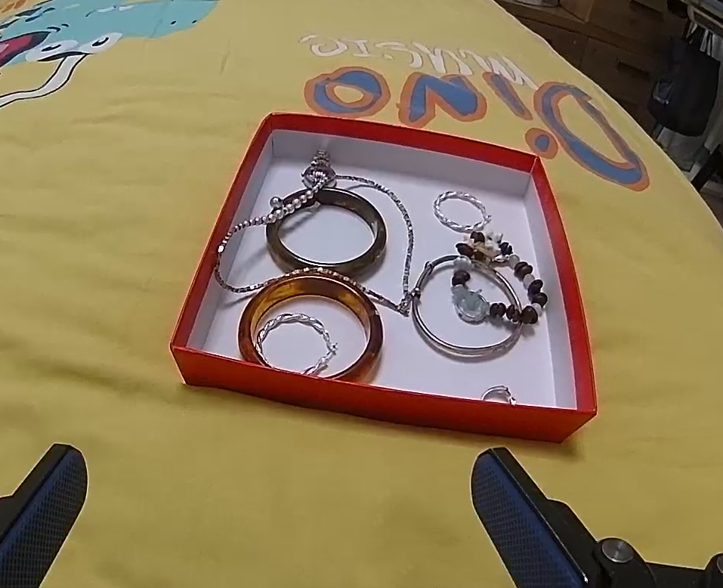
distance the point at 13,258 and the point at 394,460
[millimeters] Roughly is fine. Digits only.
278
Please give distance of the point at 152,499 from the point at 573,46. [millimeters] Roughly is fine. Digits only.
1835
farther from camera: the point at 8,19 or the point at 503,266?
point at 8,19
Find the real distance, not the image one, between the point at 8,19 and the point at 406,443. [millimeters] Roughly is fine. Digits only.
1147
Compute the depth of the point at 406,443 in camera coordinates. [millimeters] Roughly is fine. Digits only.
204
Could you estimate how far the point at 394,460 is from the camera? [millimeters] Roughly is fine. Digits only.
198
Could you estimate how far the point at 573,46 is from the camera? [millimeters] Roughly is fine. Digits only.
1420
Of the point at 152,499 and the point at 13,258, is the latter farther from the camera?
yes
